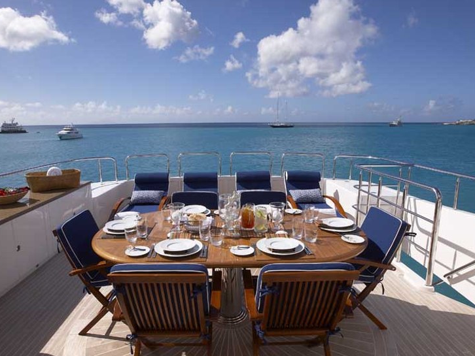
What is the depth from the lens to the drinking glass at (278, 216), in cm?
216.5
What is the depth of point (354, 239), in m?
1.97
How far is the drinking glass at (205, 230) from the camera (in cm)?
194.6
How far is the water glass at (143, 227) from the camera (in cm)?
197.8
